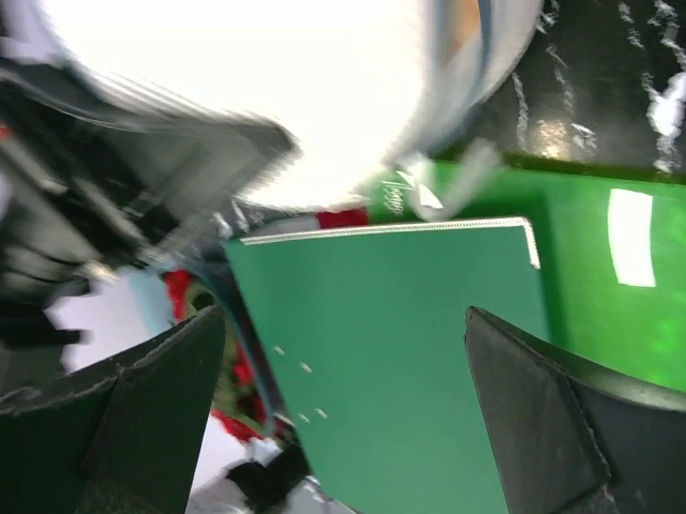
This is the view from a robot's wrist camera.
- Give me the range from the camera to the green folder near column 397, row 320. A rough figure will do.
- 12 inches.
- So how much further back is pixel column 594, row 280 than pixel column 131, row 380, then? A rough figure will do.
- 6 inches.
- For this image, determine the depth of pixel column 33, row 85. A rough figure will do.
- 7 inches.
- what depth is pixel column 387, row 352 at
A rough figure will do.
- 13 inches.
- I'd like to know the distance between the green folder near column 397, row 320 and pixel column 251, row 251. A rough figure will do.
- 6 inches.
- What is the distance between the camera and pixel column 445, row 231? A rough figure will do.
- 10 inches.
